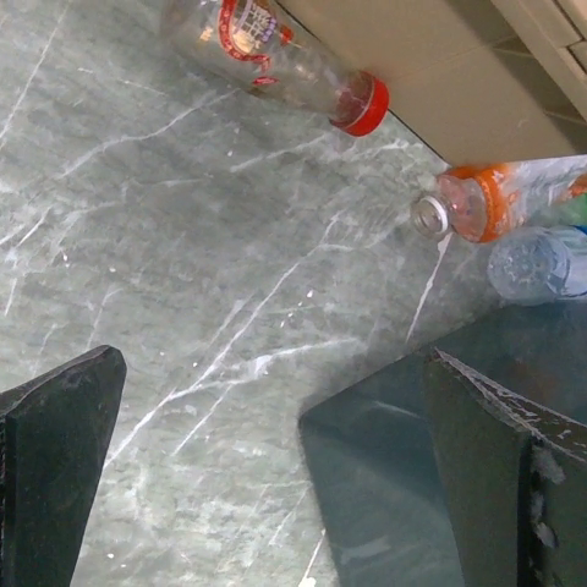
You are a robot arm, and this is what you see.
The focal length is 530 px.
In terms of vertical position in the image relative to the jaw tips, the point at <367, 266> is further up.
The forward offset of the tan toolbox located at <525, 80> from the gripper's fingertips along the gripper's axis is 20.1 cm.
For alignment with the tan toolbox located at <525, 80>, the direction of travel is right.
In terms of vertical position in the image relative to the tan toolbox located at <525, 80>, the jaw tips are further down.
